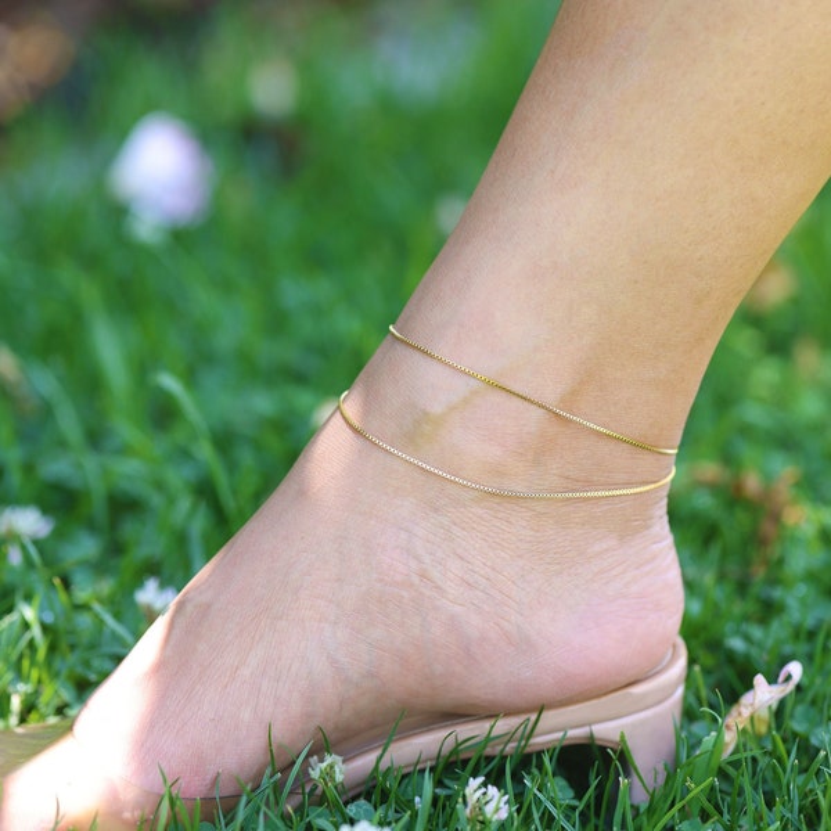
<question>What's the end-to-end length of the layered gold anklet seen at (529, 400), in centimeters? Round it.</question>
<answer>about 10 centimeters</answer>
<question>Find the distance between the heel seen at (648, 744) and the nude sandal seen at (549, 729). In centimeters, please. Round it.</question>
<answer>about 3 centimeters</answer>
